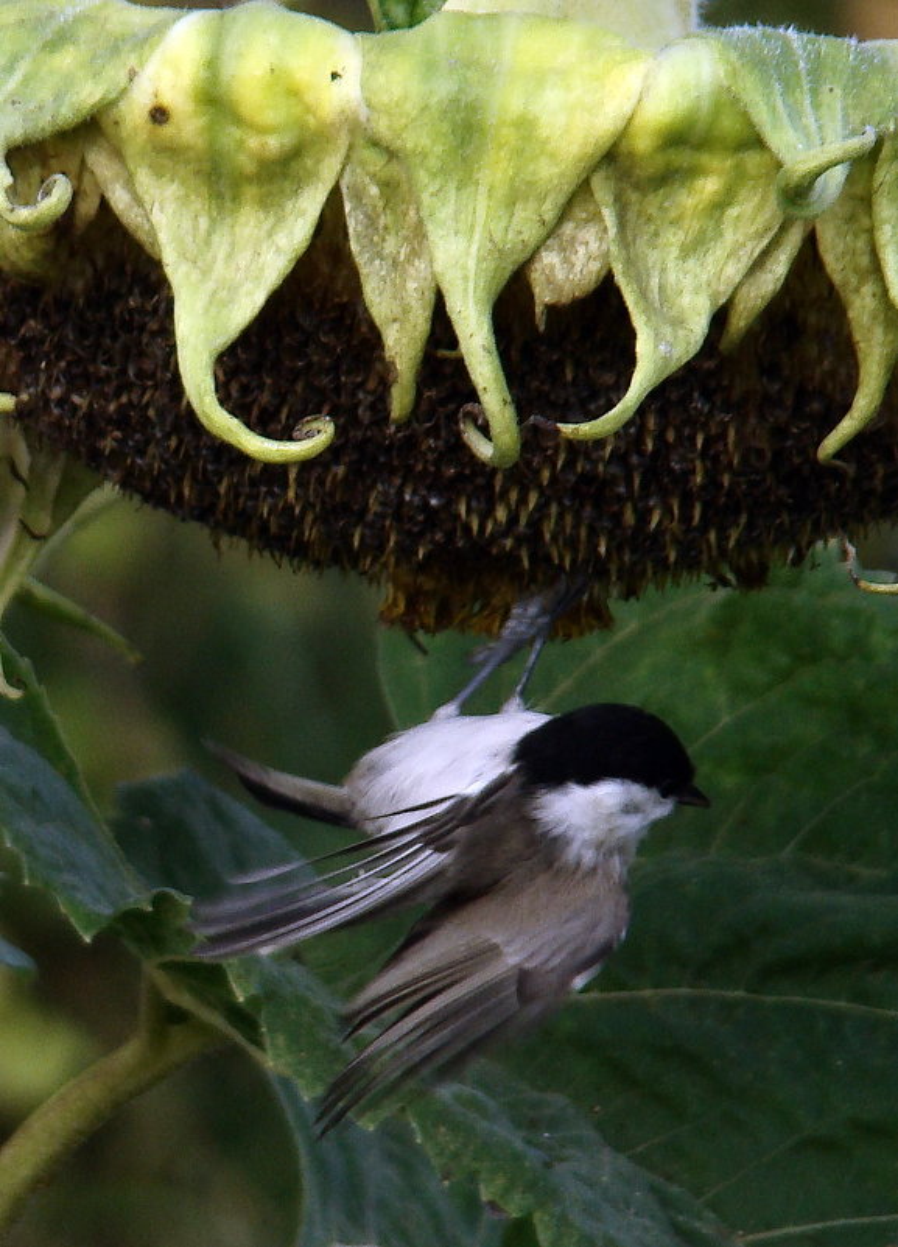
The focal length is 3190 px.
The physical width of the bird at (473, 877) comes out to 54 mm.
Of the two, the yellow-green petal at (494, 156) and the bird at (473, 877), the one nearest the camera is the yellow-green petal.
